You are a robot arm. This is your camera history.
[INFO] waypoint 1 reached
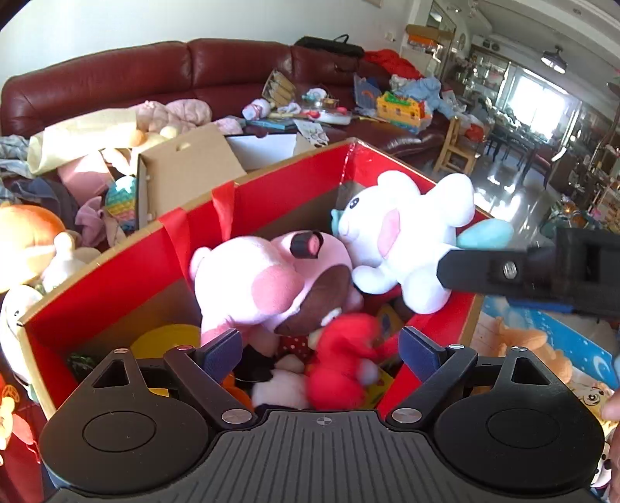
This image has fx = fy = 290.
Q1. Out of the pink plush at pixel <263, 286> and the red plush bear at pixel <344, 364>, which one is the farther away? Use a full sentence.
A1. For the pink plush at pixel <263, 286> versus the red plush bear at pixel <344, 364>, the deeper object is the red plush bear.

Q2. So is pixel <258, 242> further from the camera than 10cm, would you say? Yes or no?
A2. yes

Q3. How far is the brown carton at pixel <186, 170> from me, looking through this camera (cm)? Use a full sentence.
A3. Seen from the camera, the brown carton at pixel <186, 170> lies at a depth of 59.3cm.

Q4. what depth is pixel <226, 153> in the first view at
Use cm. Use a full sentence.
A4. Pixel <226, 153> in the first view lies at roughly 61.3cm from the camera.

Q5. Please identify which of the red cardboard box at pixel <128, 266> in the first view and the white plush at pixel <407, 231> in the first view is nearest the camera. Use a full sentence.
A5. Comparing the red cardboard box at pixel <128, 266> in the first view with the white plush at pixel <407, 231> in the first view, the nearer to the camera is the red cardboard box.

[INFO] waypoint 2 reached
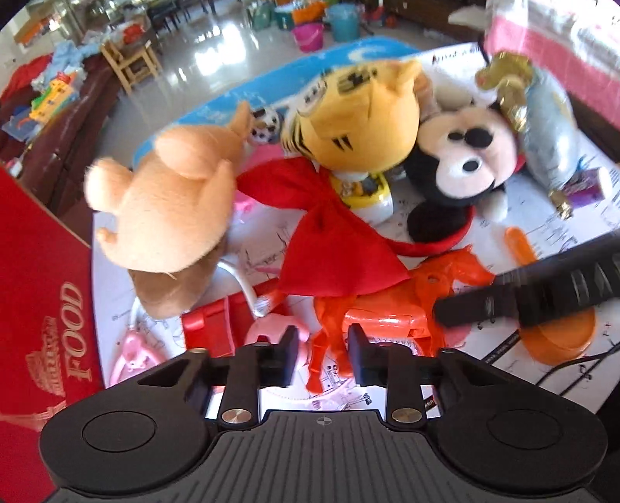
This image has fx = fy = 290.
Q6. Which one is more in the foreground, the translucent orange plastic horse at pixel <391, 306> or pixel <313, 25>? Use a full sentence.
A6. In the comparison between the translucent orange plastic horse at pixel <391, 306> and pixel <313, 25>, the closer to the camera is the translucent orange plastic horse at pixel <391, 306>.

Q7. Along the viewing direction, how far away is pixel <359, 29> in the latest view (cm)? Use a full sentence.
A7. The camera sees pixel <359, 29> in the latest view at a depth of 143.0cm.

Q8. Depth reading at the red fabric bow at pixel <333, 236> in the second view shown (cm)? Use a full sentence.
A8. The camera sees the red fabric bow at pixel <333, 236> in the second view shown at a depth of 20.7cm.

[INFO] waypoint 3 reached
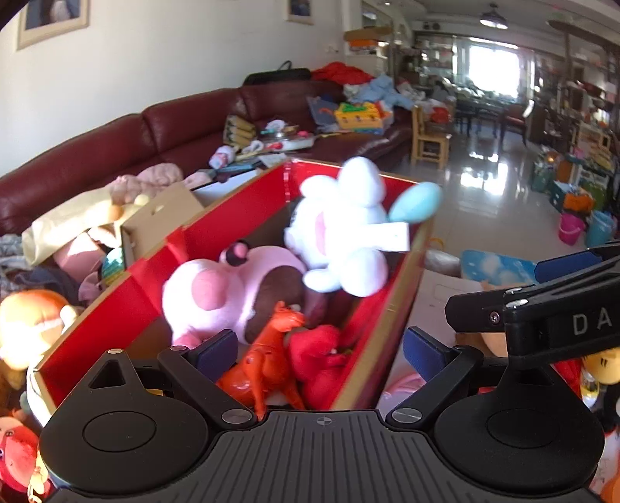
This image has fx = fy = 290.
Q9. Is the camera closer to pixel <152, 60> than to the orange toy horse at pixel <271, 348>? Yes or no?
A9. no

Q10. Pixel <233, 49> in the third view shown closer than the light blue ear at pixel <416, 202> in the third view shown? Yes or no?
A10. no

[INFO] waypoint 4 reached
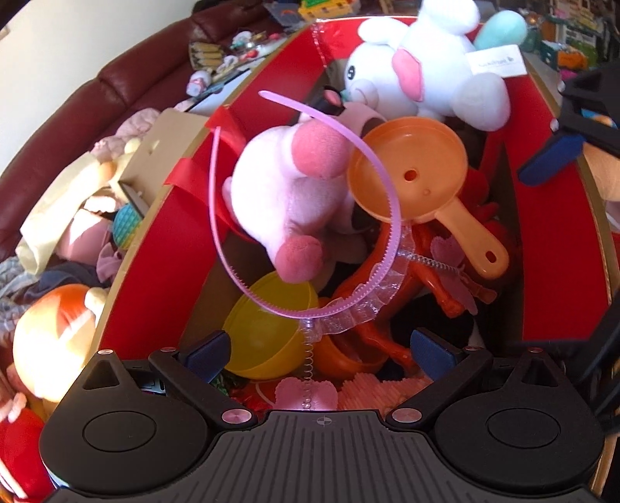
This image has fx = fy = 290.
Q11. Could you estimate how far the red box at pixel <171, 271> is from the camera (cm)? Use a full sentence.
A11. The red box at pixel <171, 271> appears at a camera distance of 19.1cm.

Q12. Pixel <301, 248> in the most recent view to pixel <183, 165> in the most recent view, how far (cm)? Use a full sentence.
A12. Pixel <301, 248> in the most recent view and pixel <183, 165> in the most recent view sit about 11.2cm from each other.

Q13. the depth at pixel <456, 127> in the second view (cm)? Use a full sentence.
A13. Pixel <456, 127> in the second view is at a depth of 20.5cm.

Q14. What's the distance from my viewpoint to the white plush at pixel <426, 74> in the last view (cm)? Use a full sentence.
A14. The range from the camera to the white plush at pixel <426, 74> in the last view is 21.1cm.

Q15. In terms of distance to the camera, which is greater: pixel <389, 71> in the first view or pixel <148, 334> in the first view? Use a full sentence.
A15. Between pixel <389, 71> in the first view and pixel <148, 334> in the first view, the object deeper in the scene is pixel <389, 71> in the first view.

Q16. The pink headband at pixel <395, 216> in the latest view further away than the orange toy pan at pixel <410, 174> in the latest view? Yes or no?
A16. no

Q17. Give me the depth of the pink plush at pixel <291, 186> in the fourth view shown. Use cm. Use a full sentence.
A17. From the lens, the pink plush at pixel <291, 186> in the fourth view shown is about 19.2cm away.

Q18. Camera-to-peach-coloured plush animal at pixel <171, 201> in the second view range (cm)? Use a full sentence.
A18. The distance from the camera to the peach-coloured plush animal at pixel <171, 201> in the second view comes out to 18.6cm.

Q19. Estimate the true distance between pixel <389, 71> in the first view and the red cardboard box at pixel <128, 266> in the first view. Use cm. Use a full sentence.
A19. Taking depth into account, pixel <389, 71> in the first view and the red cardboard box at pixel <128, 266> in the first view are 283.1cm apart.

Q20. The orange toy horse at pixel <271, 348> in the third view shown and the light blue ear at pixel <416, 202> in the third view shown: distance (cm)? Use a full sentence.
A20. The estimated distance from the light blue ear at pixel <416, 202> in the third view shown to the orange toy horse at pixel <271, 348> in the third view shown is 22.4cm.

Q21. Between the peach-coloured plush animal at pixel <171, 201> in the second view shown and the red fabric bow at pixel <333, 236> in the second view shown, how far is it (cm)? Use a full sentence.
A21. The distance from the red fabric bow at pixel <333, 236> in the second view shown to the peach-coloured plush animal at pixel <171, 201> in the second view shown is 12.2cm.

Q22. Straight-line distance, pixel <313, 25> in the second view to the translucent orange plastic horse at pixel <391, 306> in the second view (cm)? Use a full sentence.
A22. Pixel <313, 25> in the second view and the translucent orange plastic horse at pixel <391, 306> in the second view are 193.2cm apart.

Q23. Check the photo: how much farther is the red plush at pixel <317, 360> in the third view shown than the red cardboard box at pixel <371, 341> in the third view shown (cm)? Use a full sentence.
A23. The red plush at pixel <317, 360> in the third view shown is more remote from the camera than the red cardboard box at pixel <371, 341> in the third view shown by 8.5cm.

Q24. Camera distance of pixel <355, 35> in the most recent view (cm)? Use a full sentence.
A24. The camera is separated from pixel <355, 35> in the most recent view by 31.1cm.

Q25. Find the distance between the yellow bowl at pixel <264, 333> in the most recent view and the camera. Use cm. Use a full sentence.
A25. The z-distance from the camera to the yellow bowl at pixel <264, 333> in the most recent view is 23.7cm.

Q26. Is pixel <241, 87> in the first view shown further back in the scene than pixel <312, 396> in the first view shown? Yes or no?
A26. yes

